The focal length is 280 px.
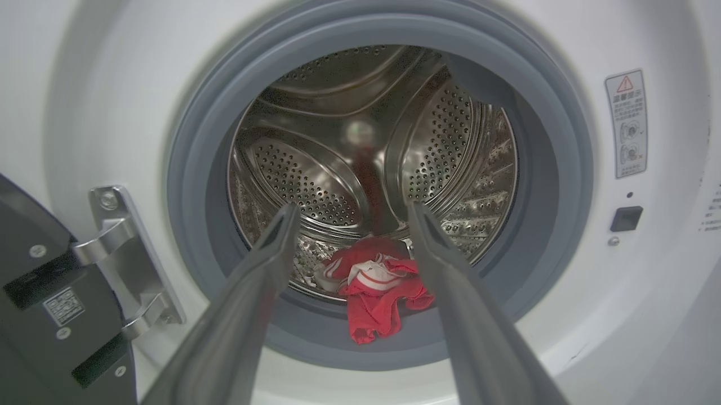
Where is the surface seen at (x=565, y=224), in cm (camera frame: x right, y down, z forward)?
(17.2, 2.4, 22.5)

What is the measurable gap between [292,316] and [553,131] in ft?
0.978

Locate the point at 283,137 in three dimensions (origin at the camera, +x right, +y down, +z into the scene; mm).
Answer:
(-158, -124, 588)

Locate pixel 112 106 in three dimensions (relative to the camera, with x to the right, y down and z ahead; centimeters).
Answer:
(-16.4, -6.1, 18.1)

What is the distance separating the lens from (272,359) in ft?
0.964

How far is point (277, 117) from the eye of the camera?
22.21 inches

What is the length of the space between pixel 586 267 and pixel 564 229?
59 mm

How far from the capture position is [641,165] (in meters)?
0.206

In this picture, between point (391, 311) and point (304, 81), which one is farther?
point (304, 81)

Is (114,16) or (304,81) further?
(304,81)

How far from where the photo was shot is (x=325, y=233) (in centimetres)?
67.5

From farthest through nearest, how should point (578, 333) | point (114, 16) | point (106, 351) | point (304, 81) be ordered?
point (304, 81), point (578, 333), point (106, 351), point (114, 16)

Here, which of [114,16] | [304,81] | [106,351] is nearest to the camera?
[114,16]

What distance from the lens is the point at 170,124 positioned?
0.618 ft

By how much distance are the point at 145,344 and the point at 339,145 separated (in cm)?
44.6

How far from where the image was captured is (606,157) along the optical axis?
0.203 metres

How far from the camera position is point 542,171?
228 mm

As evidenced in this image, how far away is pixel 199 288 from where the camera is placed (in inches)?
9.78

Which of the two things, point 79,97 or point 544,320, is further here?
point 544,320

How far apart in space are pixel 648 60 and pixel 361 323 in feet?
1.098

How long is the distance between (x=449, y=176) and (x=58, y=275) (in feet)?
2.051

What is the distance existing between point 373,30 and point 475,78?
103mm

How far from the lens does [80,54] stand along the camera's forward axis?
158 millimetres
